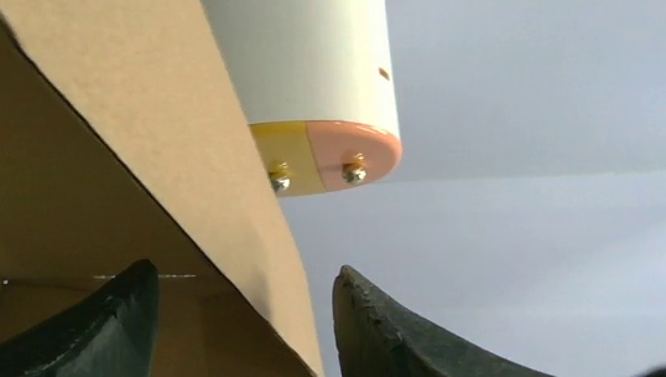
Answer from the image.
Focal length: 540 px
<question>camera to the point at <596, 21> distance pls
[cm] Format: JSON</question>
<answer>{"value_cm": 65.8}</answer>
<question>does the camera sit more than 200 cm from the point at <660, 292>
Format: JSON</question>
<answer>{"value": false}</answer>
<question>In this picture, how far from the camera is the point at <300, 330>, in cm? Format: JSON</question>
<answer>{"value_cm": 23.4}</answer>
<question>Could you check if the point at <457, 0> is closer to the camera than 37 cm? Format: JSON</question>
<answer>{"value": false}</answer>
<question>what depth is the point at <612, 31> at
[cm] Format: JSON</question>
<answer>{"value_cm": 67.2}</answer>
